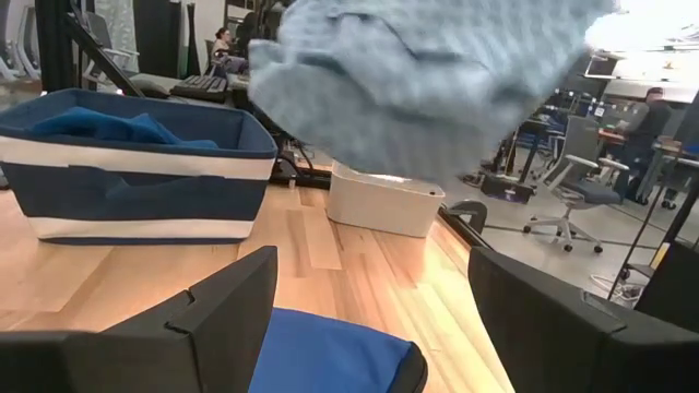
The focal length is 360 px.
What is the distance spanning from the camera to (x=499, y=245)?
2.928m

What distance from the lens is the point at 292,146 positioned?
756 millimetres

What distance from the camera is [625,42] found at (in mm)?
4202

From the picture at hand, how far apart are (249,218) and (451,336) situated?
277 mm

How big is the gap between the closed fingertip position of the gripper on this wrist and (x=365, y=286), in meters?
0.339

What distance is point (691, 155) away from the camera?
2.401m

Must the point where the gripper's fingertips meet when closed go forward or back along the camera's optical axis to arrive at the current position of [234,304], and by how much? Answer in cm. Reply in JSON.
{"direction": "back", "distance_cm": 3.7}

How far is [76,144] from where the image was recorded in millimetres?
341

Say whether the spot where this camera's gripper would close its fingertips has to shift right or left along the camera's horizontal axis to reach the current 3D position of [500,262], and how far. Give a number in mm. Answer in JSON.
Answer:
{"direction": "right", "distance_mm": 30}

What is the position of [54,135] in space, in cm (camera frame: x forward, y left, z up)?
(33.6, 28.2, 6.1)

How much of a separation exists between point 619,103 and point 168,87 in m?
5.074

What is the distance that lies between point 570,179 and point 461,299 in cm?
328.1

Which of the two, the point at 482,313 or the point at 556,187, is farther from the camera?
the point at 556,187

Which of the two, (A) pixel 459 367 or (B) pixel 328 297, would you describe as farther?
(B) pixel 328 297

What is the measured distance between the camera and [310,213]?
613mm

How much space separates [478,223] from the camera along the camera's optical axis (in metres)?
0.735

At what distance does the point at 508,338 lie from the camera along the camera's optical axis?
0.086 meters

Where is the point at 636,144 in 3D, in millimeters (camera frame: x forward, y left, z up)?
(4197, -3487, 660)

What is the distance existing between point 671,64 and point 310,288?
536.4 centimetres

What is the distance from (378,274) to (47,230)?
0.386 metres

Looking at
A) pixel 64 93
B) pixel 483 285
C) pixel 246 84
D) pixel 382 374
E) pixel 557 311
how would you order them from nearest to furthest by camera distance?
1. pixel 557 311
2. pixel 483 285
3. pixel 382 374
4. pixel 64 93
5. pixel 246 84

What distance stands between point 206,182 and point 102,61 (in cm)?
38.8

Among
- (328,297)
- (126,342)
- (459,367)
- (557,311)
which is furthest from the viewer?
(328,297)

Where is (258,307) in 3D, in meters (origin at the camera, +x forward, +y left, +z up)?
(0.086, 0.022, -0.026)

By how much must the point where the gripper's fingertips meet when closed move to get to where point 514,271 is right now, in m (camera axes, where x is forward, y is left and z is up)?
(-0.023, -0.031, 0.001)

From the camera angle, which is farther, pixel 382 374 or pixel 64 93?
pixel 64 93

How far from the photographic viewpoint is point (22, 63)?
10.420 feet
